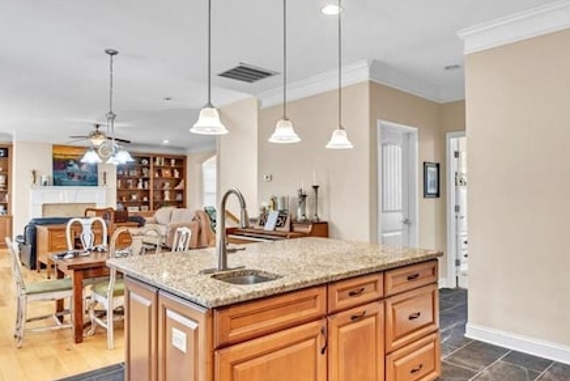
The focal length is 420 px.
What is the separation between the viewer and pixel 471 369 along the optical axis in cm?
298

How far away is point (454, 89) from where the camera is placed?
205 inches

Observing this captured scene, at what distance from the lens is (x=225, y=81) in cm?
517

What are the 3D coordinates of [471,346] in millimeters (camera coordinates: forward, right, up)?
(3424, 1567, -1305)

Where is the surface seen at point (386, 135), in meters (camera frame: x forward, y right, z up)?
(4.98, 1.23, 0.66)

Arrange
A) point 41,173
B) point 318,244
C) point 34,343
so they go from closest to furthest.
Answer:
point 318,244 → point 34,343 → point 41,173

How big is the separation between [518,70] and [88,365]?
4120 millimetres

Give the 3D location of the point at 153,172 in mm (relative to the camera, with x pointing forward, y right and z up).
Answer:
(12275, -3790, 533)

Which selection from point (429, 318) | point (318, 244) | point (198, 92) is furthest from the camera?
point (198, 92)

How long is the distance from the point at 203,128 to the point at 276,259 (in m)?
0.90

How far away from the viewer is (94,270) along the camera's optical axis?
3850mm

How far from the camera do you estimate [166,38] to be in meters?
3.79

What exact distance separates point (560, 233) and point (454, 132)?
253 cm

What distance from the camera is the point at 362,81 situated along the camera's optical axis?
4.46m

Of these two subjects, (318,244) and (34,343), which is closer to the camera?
(318,244)

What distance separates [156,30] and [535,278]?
373 centimetres

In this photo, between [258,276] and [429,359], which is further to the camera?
[429,359]

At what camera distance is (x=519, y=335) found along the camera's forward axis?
330cm

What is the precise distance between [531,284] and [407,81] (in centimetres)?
267

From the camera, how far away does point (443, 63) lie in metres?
4.36

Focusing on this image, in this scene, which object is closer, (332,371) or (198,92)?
(332,371)

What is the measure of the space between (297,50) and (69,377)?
3.31 metres

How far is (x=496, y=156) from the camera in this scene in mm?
3443
